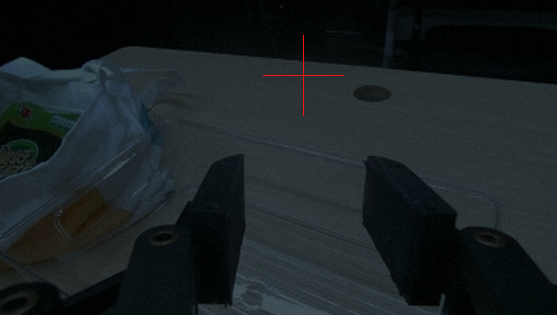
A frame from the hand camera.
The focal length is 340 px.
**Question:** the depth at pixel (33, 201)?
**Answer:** Seen from the camera, pixel (33, 201) lies at a depth of 22.3 cm.

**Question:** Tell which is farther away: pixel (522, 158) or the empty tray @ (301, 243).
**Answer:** Checking pixel (522, 158) against the empty tray @ (301, 243), the farther from the camera turns out to be pixel (522, 158).

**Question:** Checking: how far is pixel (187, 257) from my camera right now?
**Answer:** The camera depth at pixel (187, 257) is 6.3 cm.

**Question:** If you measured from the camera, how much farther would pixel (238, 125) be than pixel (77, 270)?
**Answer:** The depth gap between pixel (77, 270) and the farther pixel (238, 125) is 15.3 cm.

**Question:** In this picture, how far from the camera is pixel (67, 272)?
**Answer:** Pixel (67, 272) appears at a camera distance of 26.8 cm.

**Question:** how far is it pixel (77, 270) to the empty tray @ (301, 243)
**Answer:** In the real scene, pixel (77, 270) and the empty tray @ (301, 243) are separated by 18.3 cm, point to point.

